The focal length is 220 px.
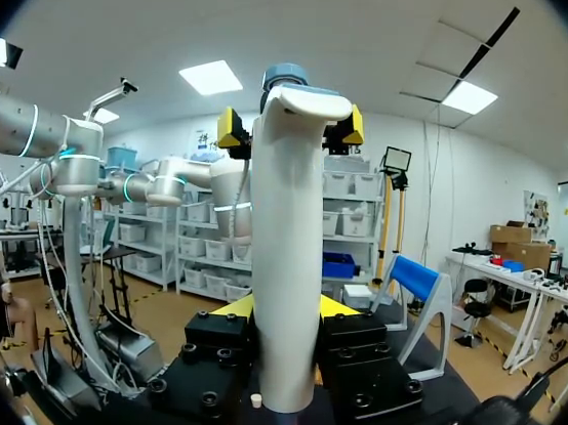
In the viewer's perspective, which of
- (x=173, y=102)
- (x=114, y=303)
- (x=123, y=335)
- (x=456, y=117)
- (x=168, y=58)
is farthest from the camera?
(x=173, y=102)

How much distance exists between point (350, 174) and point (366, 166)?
2.030 feet

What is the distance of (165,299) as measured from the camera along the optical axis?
218.1 centimetres

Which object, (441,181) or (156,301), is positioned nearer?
(156,301)

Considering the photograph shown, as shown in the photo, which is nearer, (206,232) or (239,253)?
(239,253)

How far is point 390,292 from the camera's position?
2101 mm

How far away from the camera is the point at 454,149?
2383 mm

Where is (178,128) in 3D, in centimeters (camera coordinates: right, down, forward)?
(-175.5, -140.8, 311.8)

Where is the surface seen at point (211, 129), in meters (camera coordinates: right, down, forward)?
(-1.103, -1.269, 3.006)

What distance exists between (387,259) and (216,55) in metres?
3.041

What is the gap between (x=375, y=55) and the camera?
147.9 centimetres

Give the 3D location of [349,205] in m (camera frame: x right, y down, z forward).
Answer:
(0.759, -0.086, 2.450)

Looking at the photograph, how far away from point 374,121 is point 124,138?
4604 millimetres

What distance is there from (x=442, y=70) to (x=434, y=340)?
8.799 feet

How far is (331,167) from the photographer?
8.760 ft

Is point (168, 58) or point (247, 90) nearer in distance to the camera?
point (168, 58)

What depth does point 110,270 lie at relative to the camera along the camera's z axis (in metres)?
2.610

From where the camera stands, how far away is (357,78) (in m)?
1.916

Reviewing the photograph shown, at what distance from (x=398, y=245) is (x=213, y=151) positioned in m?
2.744

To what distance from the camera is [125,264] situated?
8.867 ft

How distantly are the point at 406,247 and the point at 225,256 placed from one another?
2.273 m

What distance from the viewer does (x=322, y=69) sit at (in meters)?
1.859

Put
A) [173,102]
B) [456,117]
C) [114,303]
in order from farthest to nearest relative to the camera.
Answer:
[173,102], [456,117], [114,303]
